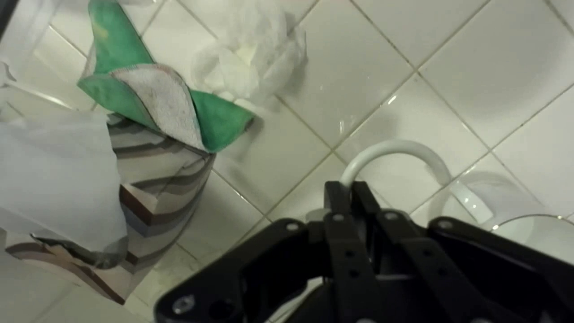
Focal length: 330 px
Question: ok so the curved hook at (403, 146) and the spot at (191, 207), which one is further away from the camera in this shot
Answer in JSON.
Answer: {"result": "spot at (191, 207)"}

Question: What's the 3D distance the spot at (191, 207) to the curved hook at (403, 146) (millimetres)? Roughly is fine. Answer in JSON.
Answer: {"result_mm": 256}

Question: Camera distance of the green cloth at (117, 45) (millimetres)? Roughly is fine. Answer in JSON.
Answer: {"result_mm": 329}

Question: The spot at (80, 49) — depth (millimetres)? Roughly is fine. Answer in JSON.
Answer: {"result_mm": 349}

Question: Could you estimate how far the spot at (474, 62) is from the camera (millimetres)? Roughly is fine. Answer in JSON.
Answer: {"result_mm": 306}

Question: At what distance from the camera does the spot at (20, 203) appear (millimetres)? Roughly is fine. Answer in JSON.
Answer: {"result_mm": 179}

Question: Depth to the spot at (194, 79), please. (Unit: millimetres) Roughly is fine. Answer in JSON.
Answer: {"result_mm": 337}

